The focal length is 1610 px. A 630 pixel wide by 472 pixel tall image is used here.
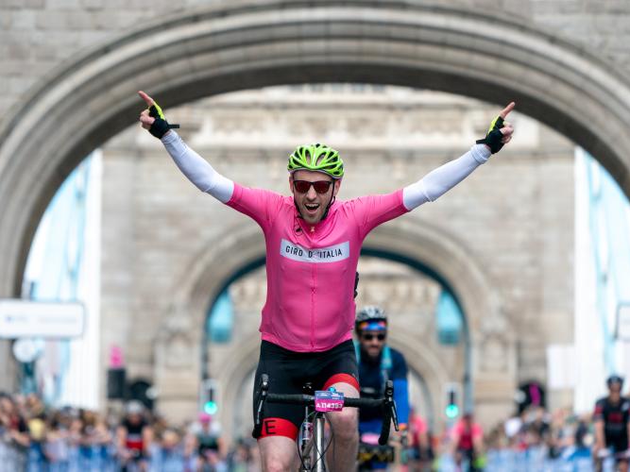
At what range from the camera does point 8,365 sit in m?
19.2

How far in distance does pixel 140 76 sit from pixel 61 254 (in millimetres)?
10440

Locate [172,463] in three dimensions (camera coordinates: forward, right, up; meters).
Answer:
(25.79, -2.28, -3.64)

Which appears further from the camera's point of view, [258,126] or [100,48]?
[258,126]

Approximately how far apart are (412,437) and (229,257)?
60.5ft

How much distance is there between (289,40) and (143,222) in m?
17.3

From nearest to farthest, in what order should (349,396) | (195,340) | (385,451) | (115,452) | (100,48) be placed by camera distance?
(349,396) → (385,451) → (100,48) → (115,452) → (195,340)

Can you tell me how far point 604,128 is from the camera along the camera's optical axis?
60.7 ft

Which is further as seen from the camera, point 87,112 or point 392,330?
point 392,330

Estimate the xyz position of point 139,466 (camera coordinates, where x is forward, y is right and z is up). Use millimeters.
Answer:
(21196, -2306, -3032)

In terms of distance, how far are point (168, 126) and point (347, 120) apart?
28.0 metres

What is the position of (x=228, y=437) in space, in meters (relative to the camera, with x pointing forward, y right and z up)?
(43.95, -2.37, -5.49)

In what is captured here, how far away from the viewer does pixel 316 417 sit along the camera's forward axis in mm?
7359

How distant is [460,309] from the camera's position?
35.8 m

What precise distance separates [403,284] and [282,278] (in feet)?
141

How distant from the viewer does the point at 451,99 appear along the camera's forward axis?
35458 millimetres

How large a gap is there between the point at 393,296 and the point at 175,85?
105 ft

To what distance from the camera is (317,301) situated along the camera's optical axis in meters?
7.67

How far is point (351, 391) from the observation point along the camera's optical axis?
297 inches

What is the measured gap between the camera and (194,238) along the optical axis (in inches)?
1387

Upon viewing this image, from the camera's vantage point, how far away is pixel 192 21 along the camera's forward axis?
18458 mm

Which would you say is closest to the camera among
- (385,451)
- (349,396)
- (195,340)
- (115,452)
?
(349,396)

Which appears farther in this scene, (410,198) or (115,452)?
(115,452)
